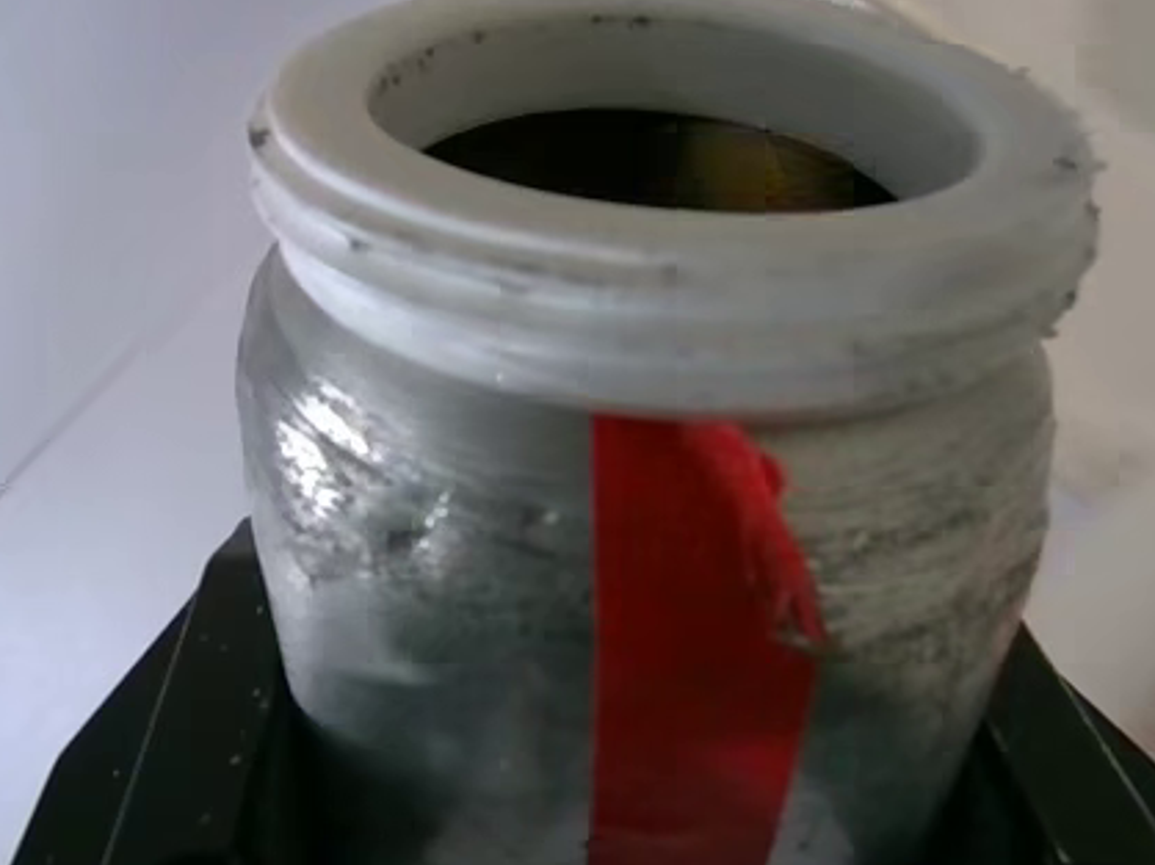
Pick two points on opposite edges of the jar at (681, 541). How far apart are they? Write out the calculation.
Actual span: about 4.4 cm
Edge pixels: (258, 541), (1040, 541)
Apparent span = 1040 - 258 = 782 px
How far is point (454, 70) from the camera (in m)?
0.064
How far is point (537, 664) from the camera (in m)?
0.056
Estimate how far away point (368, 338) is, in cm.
5.5
